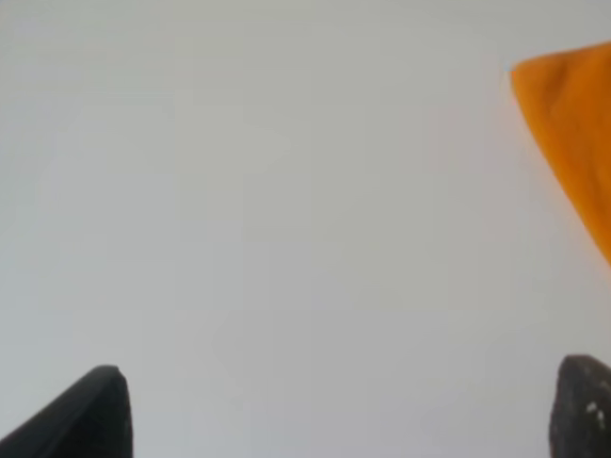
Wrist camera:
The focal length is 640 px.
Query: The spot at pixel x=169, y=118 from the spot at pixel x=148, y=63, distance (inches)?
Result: 2.5
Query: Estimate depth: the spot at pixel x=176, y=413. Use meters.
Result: 0.375
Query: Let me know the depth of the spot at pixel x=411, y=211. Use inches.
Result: 17.3
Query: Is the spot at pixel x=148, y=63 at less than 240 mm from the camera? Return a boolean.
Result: false
